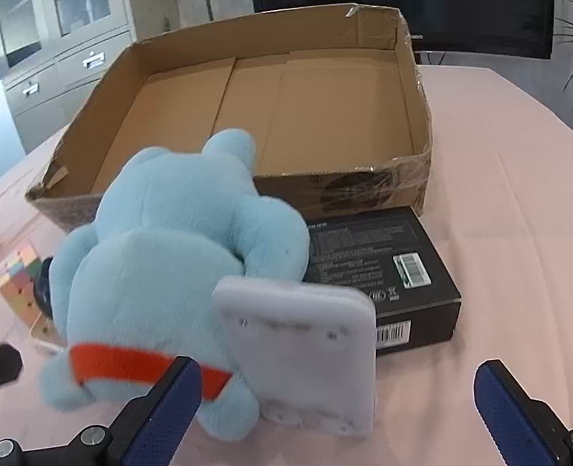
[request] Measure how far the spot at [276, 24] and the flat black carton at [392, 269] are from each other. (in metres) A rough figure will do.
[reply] 0.51 metres.
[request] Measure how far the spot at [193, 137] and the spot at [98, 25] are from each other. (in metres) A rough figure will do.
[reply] 1.13 metres.
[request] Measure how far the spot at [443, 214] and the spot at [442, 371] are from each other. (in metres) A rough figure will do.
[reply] 0.18 metres.
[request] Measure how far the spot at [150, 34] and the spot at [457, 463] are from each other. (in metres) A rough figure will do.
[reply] 1.60 metres.
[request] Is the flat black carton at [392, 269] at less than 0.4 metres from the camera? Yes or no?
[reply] Yes.
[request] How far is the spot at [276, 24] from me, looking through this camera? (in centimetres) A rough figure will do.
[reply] 55 centimetres.
